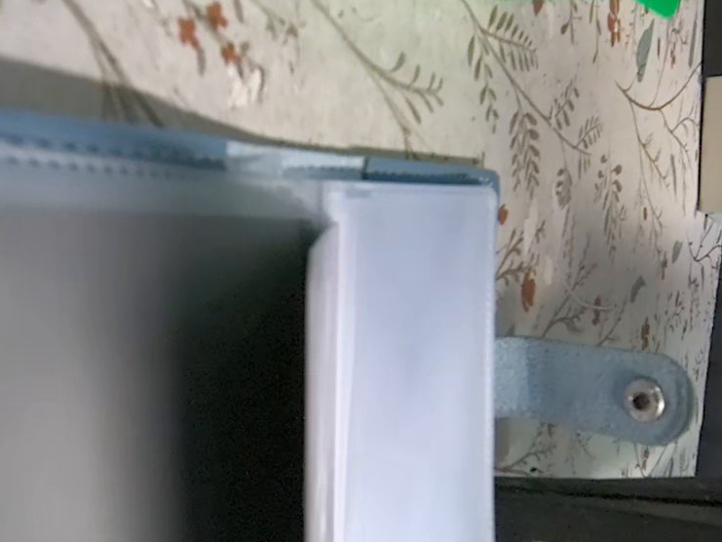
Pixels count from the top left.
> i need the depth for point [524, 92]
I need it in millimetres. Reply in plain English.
The camera is separated from point [524, 92] by 198mm.
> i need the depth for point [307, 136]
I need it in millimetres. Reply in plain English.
The camera is separated from point [307, 136] by 117mm.
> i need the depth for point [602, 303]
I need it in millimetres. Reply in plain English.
The camera is separated from point [602, 303] by 288mm.
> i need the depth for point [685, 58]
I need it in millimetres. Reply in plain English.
The camera is separated from point [685, 58] by 385mm.
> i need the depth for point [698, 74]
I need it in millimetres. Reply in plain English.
The camera is separated from point [698, 74] by 415mm.
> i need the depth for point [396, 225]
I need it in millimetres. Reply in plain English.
The camera is separated from point [396, 225] by 123mm.
